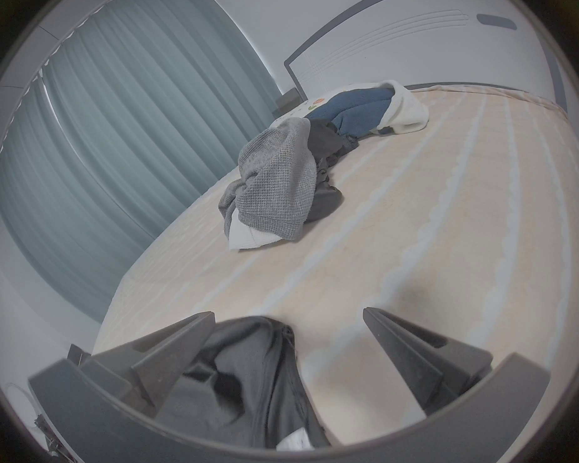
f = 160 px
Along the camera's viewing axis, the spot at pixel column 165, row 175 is 41 inches out.
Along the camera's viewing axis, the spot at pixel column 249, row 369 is 4 inches out.
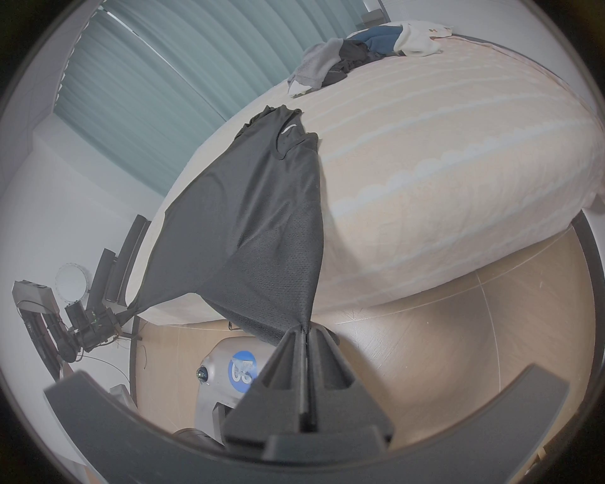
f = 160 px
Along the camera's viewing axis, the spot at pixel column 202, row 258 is 10 inches out.
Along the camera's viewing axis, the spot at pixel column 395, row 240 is 5 inches out.
